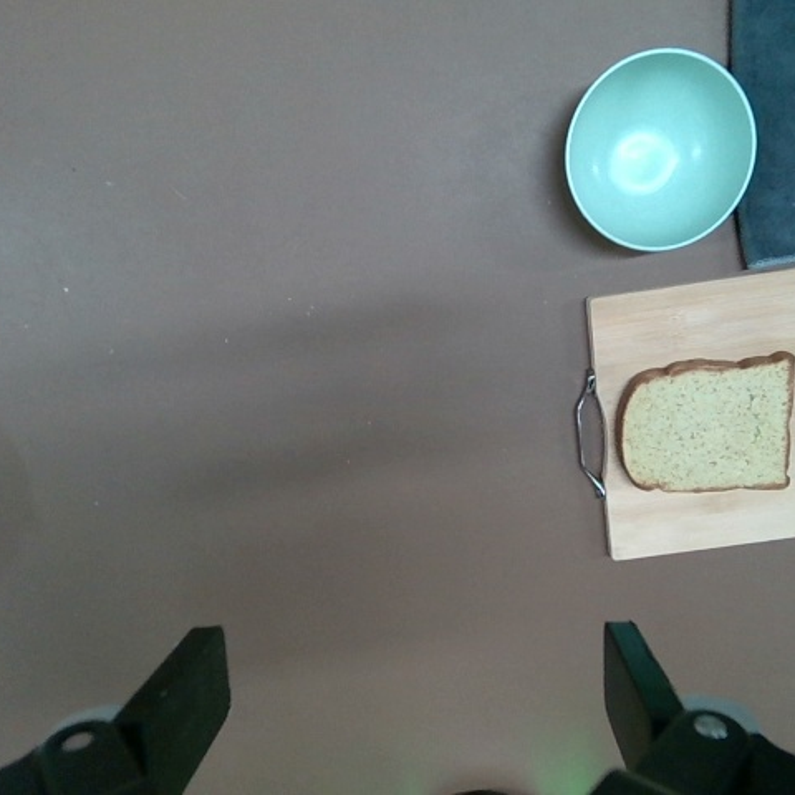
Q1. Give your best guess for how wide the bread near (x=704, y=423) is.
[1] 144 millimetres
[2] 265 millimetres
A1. [1]

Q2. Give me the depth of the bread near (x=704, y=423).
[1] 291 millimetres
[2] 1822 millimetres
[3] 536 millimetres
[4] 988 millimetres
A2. [3]

